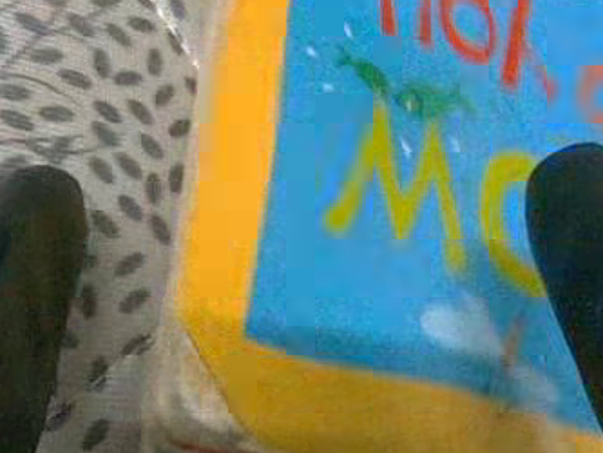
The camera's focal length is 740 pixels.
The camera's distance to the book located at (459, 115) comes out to 14 cm.
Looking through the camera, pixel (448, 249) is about 13 cm away.
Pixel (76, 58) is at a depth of 11 cm.
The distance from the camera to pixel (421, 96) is 13 cm.
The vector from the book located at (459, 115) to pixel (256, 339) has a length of 6 cm.
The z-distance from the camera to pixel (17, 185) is 9 cm.
